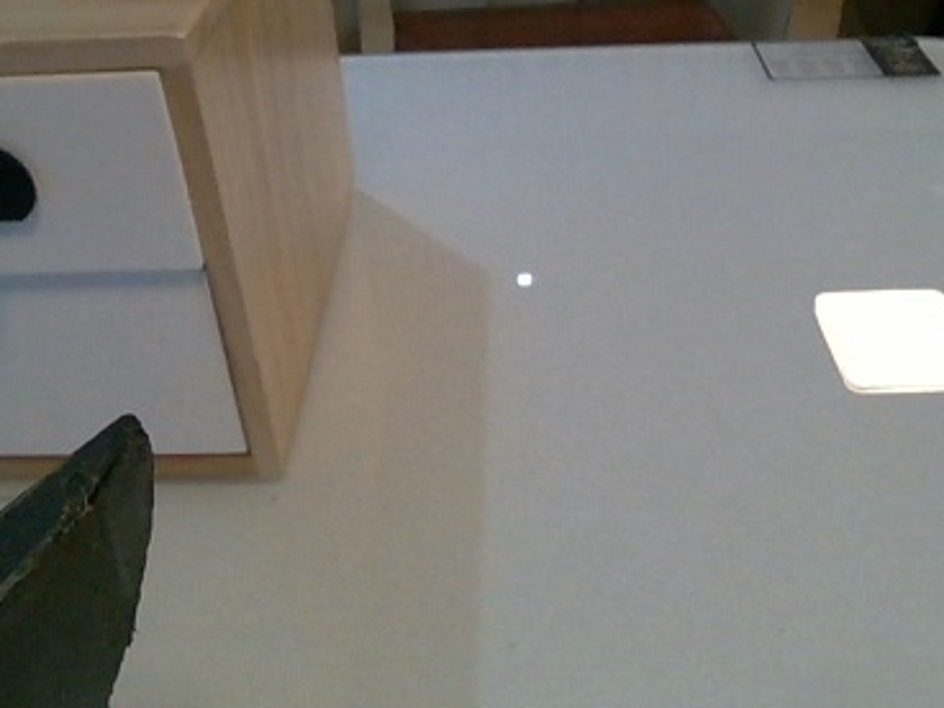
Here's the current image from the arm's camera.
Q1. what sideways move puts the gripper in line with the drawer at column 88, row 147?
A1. 14.7 cm to the left

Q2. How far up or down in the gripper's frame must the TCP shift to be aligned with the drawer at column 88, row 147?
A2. 8.4 cm down

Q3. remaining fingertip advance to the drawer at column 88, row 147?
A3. 24.4 cm

